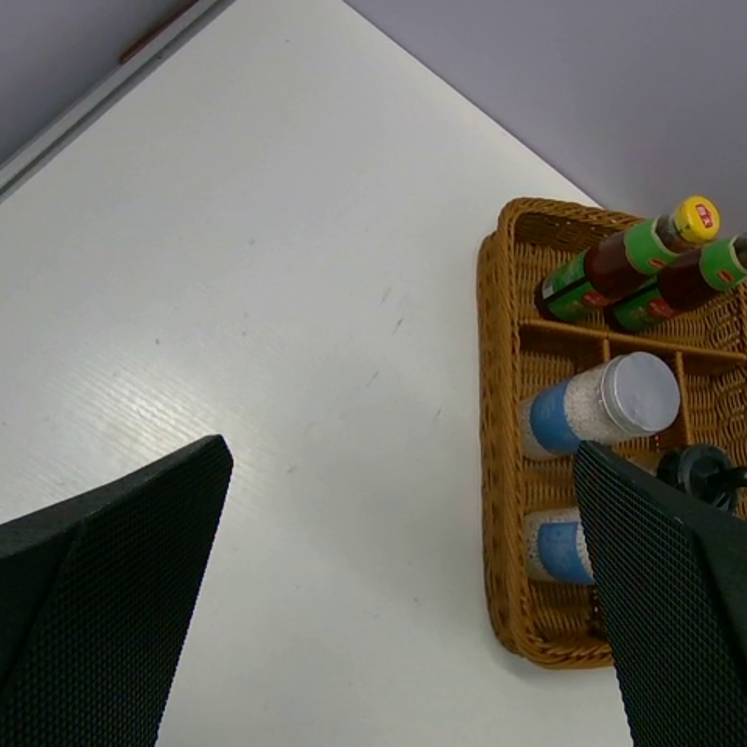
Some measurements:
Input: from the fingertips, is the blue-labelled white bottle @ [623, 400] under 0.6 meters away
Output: Yes
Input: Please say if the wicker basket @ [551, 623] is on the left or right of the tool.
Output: Right
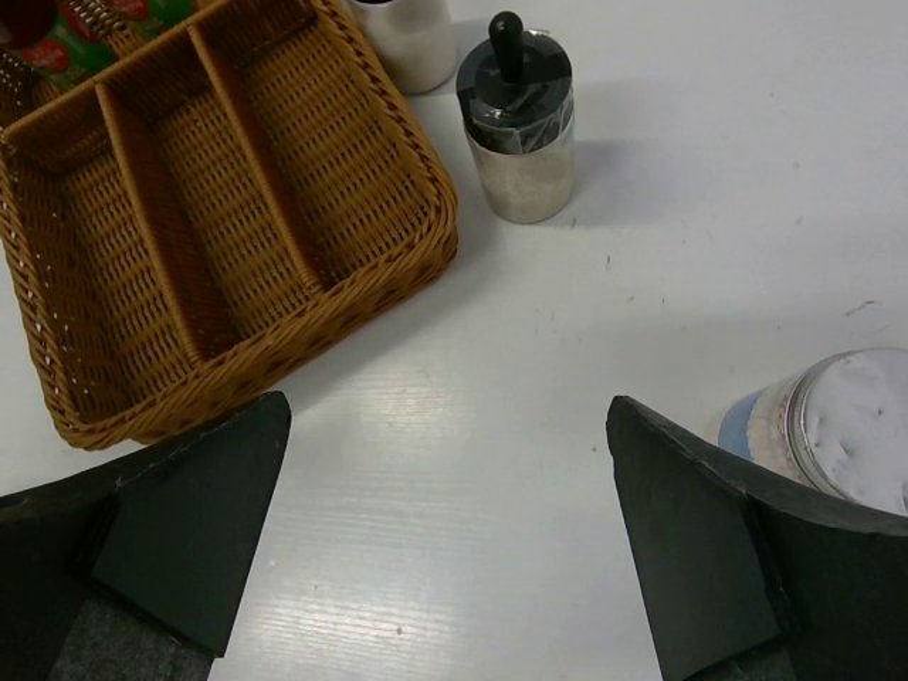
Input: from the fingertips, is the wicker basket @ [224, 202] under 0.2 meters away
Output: No
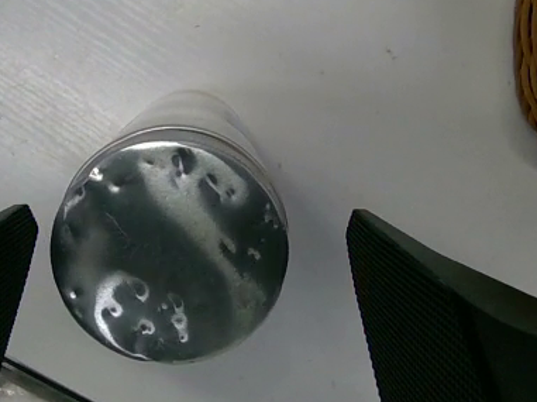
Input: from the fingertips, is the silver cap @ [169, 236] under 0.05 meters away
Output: Yes
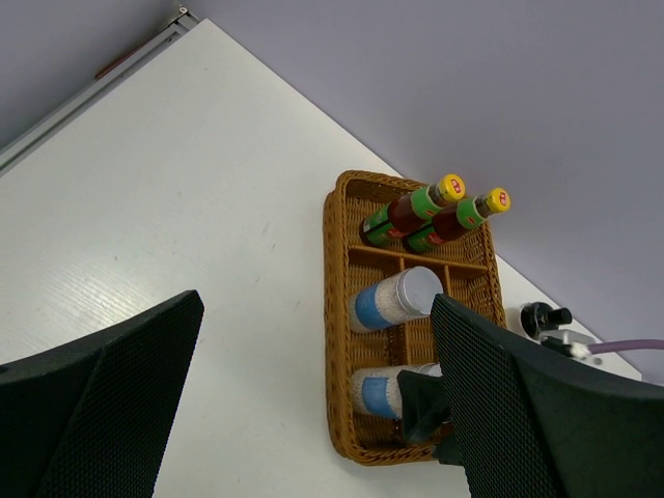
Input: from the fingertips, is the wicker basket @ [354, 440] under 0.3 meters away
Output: No
